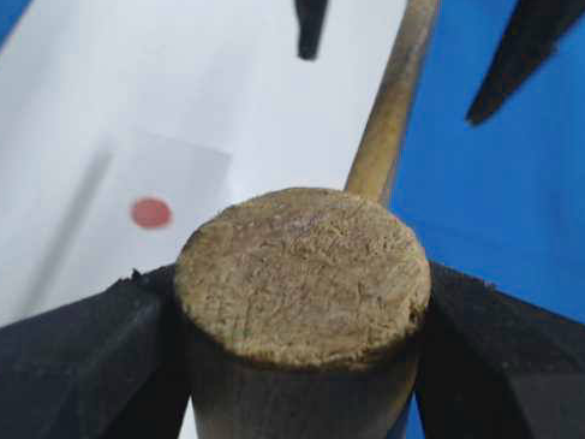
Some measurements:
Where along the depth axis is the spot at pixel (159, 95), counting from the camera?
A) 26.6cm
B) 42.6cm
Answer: B
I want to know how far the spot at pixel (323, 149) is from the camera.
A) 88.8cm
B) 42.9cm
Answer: B
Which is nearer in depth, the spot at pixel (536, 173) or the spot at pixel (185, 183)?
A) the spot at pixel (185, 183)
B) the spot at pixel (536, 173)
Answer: A
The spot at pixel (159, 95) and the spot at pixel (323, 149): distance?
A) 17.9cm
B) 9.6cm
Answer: B
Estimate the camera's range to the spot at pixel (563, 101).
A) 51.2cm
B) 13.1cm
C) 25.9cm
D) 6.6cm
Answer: A
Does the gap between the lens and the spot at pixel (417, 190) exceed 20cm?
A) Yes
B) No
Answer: A
